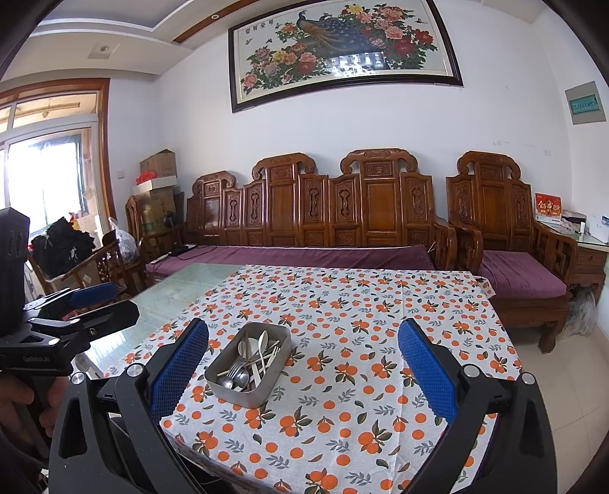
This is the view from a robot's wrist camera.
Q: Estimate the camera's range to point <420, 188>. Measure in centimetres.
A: approx. 134.1 centimetres
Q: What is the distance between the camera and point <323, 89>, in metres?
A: approx. 1.380 metres
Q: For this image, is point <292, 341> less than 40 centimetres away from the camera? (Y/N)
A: N
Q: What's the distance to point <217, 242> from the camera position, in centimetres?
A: approx. 198.2 centimetres
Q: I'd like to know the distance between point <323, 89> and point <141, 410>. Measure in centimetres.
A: approx. 184.5 centimetres
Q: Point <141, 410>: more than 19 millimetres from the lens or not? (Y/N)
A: Y
